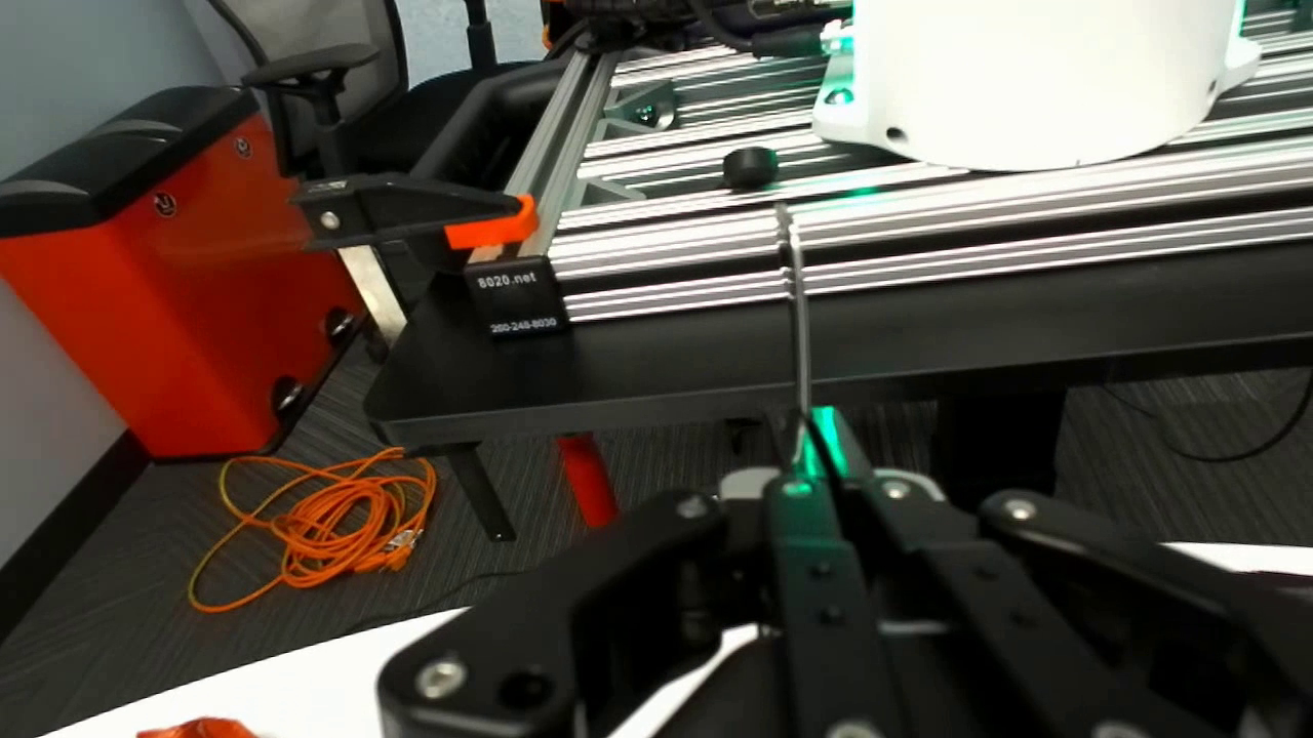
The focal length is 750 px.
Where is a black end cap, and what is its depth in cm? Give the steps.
Position in the image: (517, 298)
Edge pixels: (476, 304), (560, 292)
Span in the image = sqrt((560 - 476)^2 + (304 - 292)^2) = 85 px
Real span ≈ 3.8 cm
Distance = focal length * real span / span in the image = 750 * 3.8 / 85 = 33.5 cm
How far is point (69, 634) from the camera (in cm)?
143.6
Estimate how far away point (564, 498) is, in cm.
145.6
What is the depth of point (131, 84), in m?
1.844
